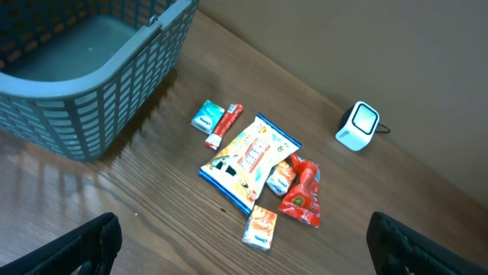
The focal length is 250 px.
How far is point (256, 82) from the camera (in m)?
0.739
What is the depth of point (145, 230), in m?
0.442
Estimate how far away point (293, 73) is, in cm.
82.6
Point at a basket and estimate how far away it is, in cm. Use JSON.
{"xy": [90, 50], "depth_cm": 54.9}
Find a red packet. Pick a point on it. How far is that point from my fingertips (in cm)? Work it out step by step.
Where the fingertips would meet: pixel (241, 225), depth: about 9.5 cm
Red packet: pixel (299, 205), depth: about 54.8 cm
Ahead = object depth - fingertip depth = 54.8 - 9.5 = 45.3 cm
Right of the fingertips: about 12.3 cm
Down from the fingertips: about 11.6 cm
Straight-line distance = sqrt(ahead^2 + right^2 + down^2) = sqrt(45.3^2 + 12.3^2 + 11.6^2) = 48.4 cm
